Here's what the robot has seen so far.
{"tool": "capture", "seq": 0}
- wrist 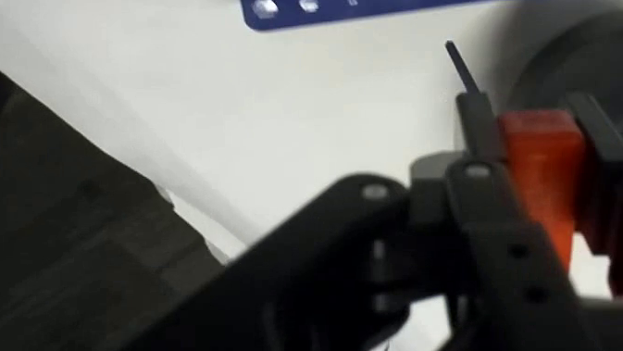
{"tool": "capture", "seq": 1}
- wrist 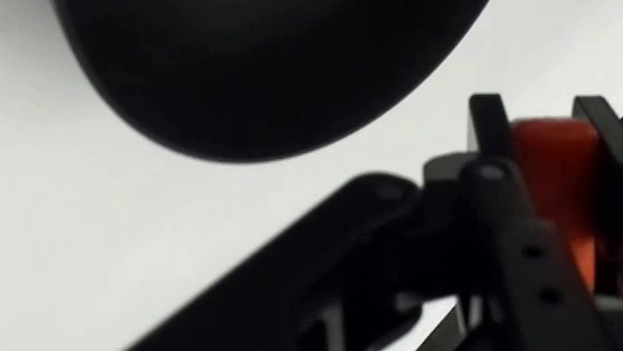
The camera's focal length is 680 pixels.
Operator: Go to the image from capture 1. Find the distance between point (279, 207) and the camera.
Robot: Roughly 365 millimetres.
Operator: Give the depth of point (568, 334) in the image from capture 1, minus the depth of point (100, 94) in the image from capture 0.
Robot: -352 millimetres.
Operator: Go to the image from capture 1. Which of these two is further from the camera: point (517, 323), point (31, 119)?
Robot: Point (31, 119).
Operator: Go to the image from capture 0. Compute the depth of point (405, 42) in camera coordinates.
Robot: Roughly 427 millimetres.
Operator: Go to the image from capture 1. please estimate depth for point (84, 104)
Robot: Roughly 262 millimetres.
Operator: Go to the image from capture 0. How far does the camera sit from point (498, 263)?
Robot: Roughly 91 millimetres.
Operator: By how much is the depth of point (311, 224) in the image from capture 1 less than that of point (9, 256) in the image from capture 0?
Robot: 1501 millimetres.
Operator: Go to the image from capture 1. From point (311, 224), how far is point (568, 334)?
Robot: Roughly 47 millimetres.
